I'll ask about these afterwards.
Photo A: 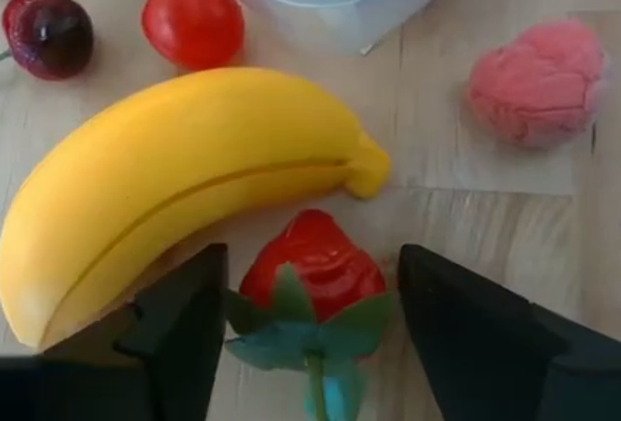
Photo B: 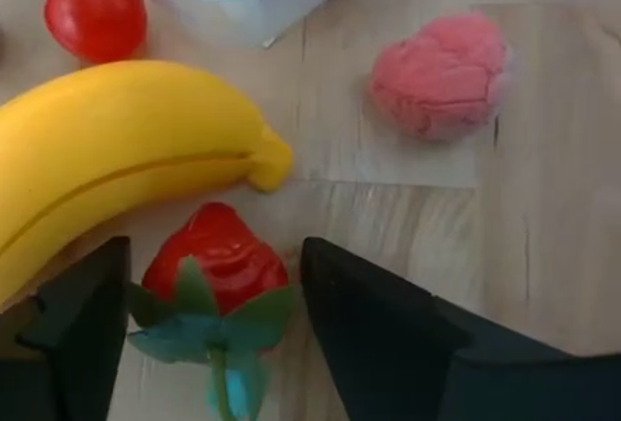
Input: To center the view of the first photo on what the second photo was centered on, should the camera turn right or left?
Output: Right.
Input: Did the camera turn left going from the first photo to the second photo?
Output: No.
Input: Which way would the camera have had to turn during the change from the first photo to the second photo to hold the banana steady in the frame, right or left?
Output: Left.
